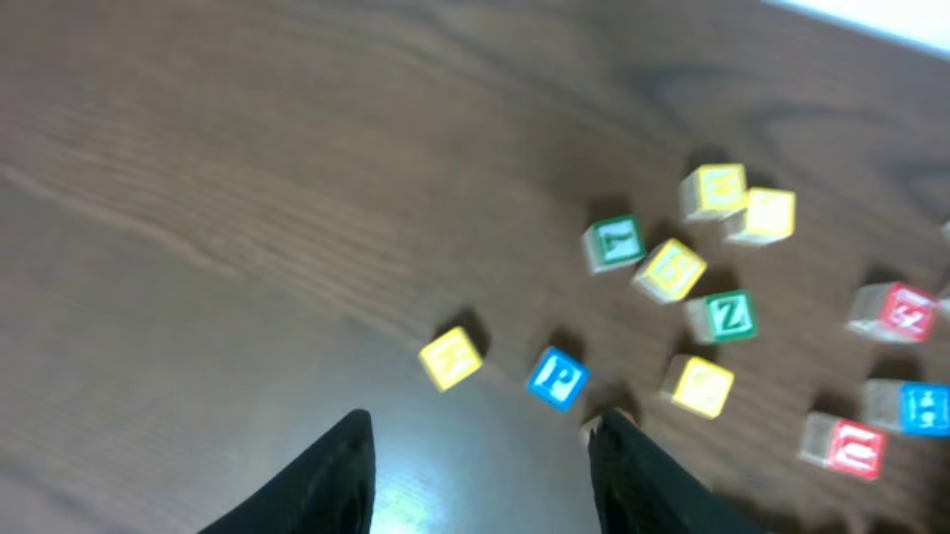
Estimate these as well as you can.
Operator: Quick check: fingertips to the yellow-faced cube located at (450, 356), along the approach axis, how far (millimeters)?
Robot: 186
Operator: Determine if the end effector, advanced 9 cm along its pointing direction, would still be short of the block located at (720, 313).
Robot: yes
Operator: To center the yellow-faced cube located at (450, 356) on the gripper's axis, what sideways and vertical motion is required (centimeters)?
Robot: 1.8 to the left, then 11.8 down
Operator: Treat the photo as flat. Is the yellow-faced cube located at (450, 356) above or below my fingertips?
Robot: above
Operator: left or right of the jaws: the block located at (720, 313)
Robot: right
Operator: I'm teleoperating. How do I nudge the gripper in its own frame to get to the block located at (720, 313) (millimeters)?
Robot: 158 to the right, then 92 down, then 196 forward
